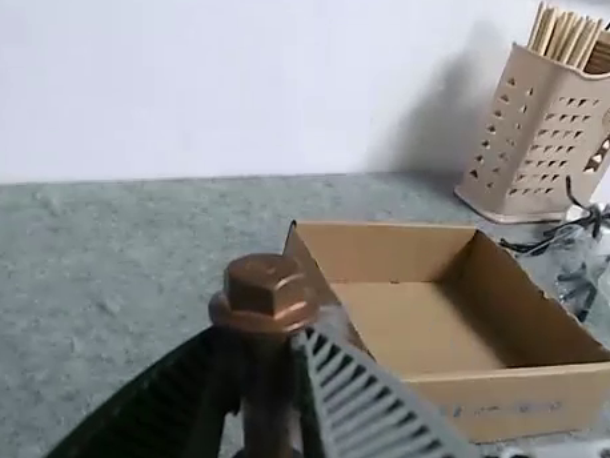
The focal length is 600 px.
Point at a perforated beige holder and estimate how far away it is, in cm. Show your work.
Pixel: (569, 117)
Opposite edges: (520, 221), (582, 72)
Size in pixels = sqrt((582 - 520)^2 + (221 - 72)^2) = 161 px
True size: about 14.9 cm
Depth = focal length * true size / size in pixels = 600 * 14.9 / 161 = 55.5 cm
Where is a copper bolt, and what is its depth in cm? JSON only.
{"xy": [263, 297], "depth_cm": 11.1}
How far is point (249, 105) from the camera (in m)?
0.517
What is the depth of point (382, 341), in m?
0.375
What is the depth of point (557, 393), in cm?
31.7
